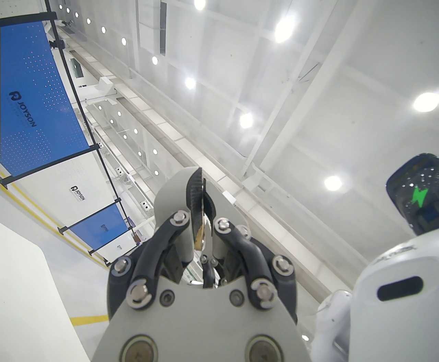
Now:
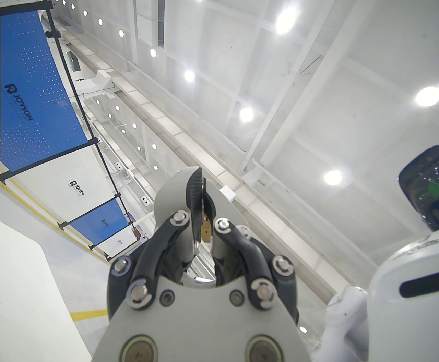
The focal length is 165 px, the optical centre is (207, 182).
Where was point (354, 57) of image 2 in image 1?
[352, 64]
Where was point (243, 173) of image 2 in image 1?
[243, 178]
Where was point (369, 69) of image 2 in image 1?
[367, 75]
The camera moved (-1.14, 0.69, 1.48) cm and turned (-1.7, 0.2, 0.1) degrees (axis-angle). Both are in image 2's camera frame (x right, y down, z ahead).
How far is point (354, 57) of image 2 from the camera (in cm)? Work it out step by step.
In image 1: (352, 64)
Lens distortion: too large to triangulate
Estimated depth: about 220.4 cm
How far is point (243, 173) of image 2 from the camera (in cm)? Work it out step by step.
In image 1: (243, 178)
Lens distortion: small
Corrected for the turn = (243, 178) rotated by (1.7, -0.2, -0.1) degrees = (242, 173)
Parallax in x = 242 - 243 = -1 px, too small to triangulate
Estimated depth: about 477.9 cm
